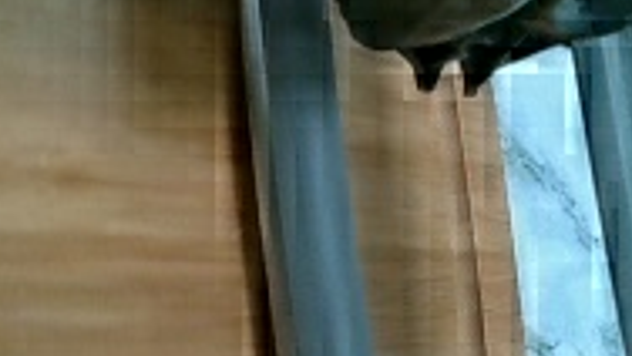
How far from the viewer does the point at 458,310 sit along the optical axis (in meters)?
0.231

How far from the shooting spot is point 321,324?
18.2 centimetres

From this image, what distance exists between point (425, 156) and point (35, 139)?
3.97 inches

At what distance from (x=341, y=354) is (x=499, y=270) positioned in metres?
0.075

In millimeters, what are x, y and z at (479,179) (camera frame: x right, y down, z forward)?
(39, 1, 249)

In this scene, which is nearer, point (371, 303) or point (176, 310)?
point (176, 310)

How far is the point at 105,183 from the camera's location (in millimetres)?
171

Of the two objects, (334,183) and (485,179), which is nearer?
(334,183)

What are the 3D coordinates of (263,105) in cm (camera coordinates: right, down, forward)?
(-1.0, -1.3, 19.3)

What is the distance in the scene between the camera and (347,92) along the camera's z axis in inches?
8.76

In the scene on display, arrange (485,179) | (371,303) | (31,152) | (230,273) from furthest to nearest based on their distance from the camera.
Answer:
1. (485,179)
2. (371,303)
3. (230,273)
4. (31,152)

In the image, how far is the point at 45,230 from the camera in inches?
6.29

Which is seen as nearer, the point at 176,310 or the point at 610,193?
the point at 176,310

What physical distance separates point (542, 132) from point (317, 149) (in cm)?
14.2

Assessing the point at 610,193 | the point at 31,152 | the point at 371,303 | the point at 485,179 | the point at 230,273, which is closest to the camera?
the point at 31,152

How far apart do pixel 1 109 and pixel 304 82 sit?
0.194 feet

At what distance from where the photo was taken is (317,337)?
0.592 feet

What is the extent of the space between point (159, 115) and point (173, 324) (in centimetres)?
3.7

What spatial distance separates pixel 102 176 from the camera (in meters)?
0.170

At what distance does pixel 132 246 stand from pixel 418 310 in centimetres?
7.4

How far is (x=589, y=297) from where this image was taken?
1.021ft

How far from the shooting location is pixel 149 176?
0.178 metres

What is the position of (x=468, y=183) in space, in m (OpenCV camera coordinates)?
(0.036, 0.001, 0.246)
